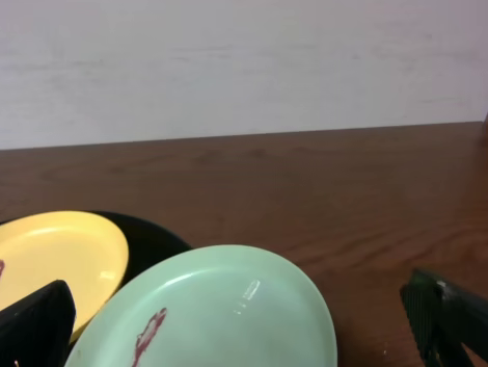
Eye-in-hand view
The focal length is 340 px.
Relative to where the hand is now, is the pale yellow plate at (x=15, y=273) left or right?
Answer:
left
How far is the pale yellow plate at (x=15, y=273) in front of your fingers, counting only the gripper's forward direction?
Answer:
0.182 m
